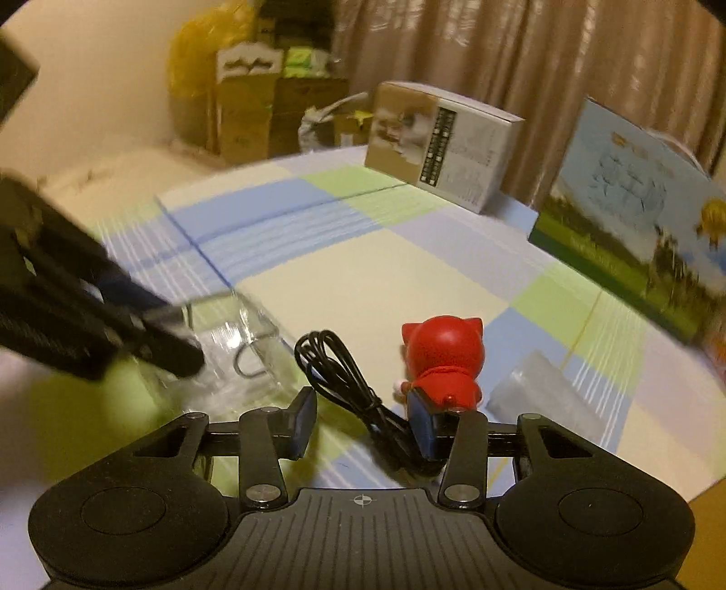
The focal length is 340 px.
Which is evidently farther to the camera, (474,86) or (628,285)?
(474,86)

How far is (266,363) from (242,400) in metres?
0.027

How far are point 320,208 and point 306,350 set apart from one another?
22.7 cm

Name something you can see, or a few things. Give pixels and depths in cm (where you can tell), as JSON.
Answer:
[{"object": "red cat-eared plastic figurine", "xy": [442, 363], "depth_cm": 17.1}, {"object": "coiled black cable", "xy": [340, 368]}, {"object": "frosted clear plastic pouch", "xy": [536, 390]}]

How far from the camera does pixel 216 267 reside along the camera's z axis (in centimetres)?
23.9

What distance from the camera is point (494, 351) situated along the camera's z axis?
0.749 ft

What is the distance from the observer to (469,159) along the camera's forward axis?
37.0cm

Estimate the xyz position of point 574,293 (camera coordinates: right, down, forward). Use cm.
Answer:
(22.7, -2.3, 31.5)

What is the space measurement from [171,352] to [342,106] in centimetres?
104.7

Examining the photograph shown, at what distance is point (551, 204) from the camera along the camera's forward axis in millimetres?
340

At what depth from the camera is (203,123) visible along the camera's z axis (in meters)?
1.107

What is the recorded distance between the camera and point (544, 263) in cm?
34.9

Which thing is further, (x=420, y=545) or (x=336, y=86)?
(x=336, y=86)

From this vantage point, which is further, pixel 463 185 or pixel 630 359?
pixel 463 185

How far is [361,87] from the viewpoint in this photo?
4.586 ft

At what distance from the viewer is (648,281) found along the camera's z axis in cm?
29.5

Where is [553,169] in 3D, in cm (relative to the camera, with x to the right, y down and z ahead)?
(71.4, -54.5, 105.0)

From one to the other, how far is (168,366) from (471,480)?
0.435 feet
